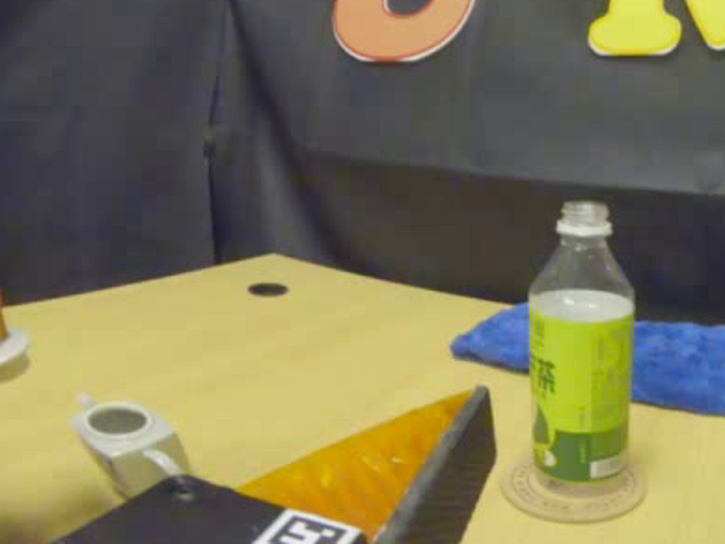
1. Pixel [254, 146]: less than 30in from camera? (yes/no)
No
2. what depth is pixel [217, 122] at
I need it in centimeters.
117.5cm
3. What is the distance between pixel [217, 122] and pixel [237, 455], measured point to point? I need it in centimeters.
89.0cm
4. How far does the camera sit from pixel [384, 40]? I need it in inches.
33.0in
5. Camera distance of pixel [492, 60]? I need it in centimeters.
71.6cm
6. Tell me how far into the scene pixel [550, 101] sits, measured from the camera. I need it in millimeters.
664mm
